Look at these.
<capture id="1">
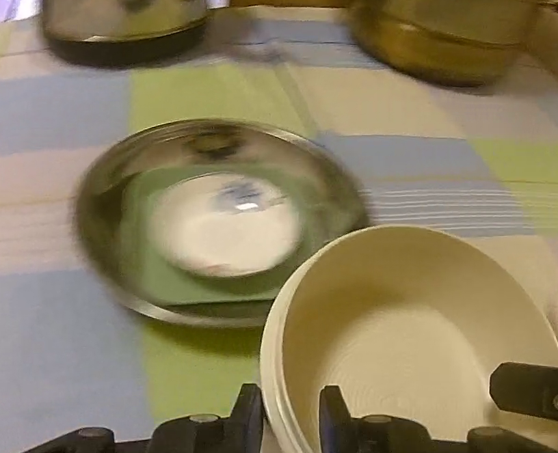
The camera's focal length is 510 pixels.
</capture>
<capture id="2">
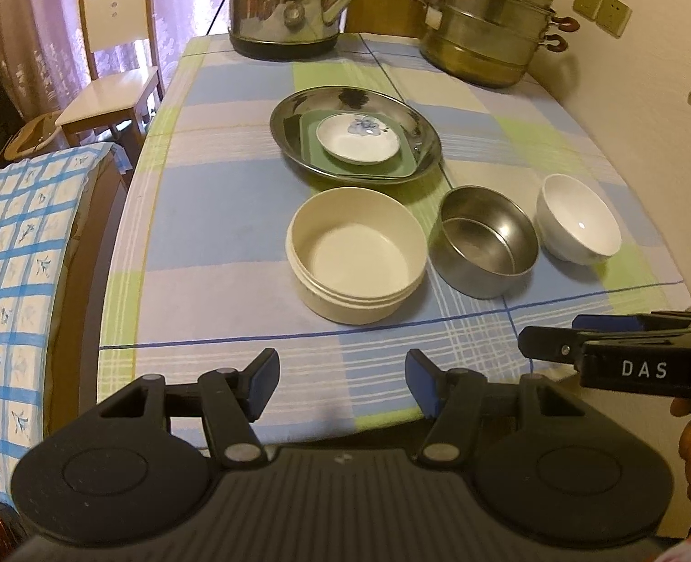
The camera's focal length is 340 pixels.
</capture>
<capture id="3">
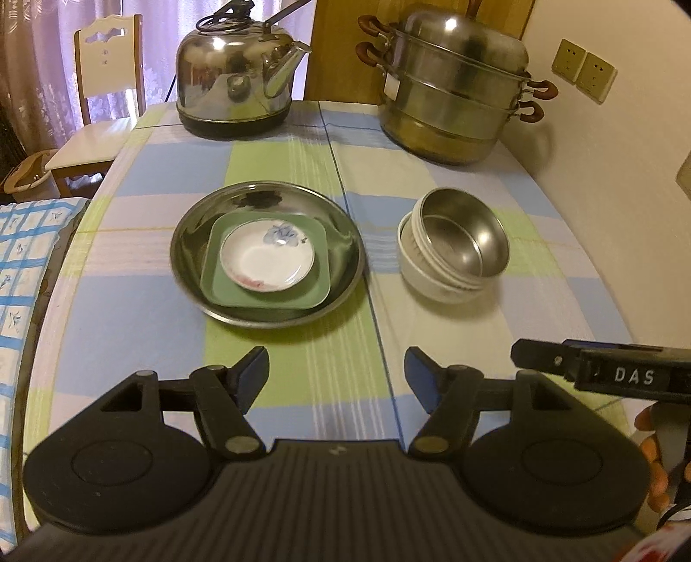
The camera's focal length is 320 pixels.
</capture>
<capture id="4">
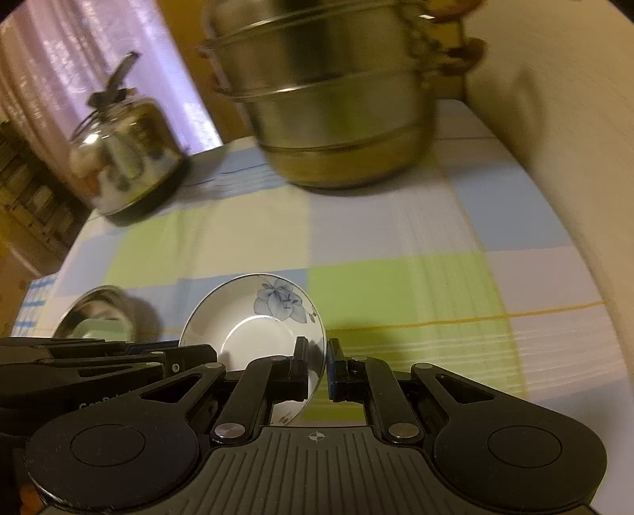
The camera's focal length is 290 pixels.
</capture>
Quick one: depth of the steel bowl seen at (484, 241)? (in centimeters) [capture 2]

around 34.7 centimetres

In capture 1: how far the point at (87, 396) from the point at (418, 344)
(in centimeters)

around 19.0 centimetres

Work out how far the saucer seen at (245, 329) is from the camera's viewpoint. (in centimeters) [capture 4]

around 17.6 centimetres

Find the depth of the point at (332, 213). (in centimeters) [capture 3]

around 38.7 centimetres

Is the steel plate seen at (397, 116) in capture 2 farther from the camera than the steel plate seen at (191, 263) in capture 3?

yes

